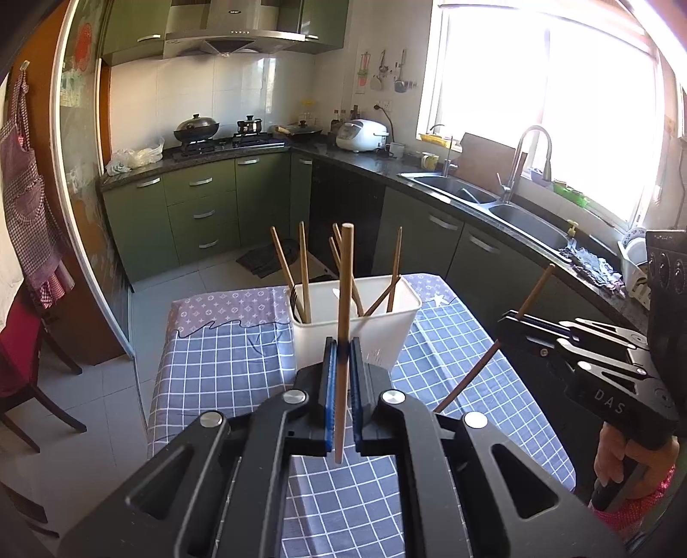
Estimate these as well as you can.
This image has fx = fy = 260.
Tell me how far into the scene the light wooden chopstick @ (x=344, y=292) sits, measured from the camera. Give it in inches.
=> 4.8 inches
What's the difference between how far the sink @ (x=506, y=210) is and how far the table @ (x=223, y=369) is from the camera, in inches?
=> 25.0 inches
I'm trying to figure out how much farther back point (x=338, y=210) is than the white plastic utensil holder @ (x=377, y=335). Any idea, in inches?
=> 44.9 inches
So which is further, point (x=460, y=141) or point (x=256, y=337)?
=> Point (x=460, y=141)
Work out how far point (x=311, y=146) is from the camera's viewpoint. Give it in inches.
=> 62.8 inches
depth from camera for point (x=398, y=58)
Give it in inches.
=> 49.8 inches
